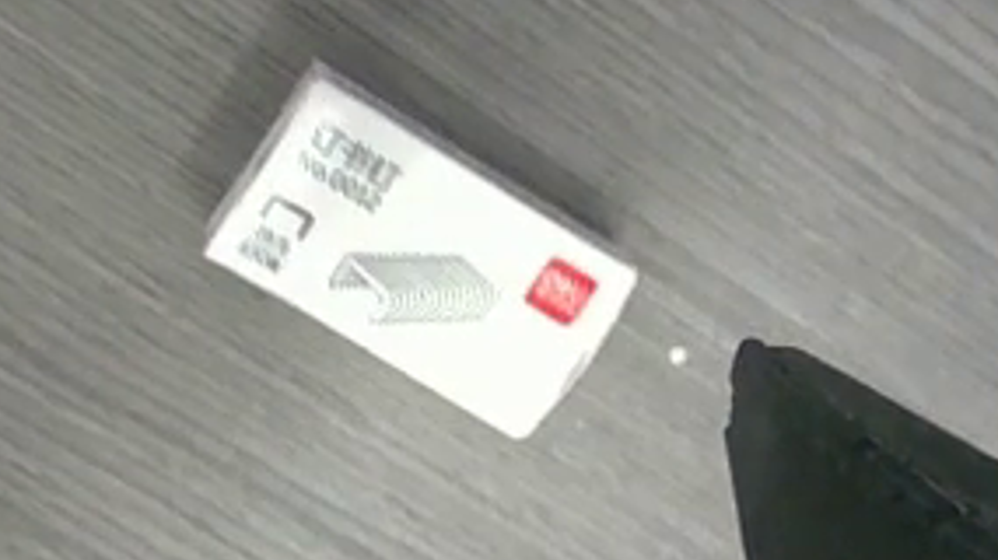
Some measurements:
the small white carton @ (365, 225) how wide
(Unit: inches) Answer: 1.2 inches
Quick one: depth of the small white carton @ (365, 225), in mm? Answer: 213 millimetres
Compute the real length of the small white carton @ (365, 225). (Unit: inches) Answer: 2.2 inches
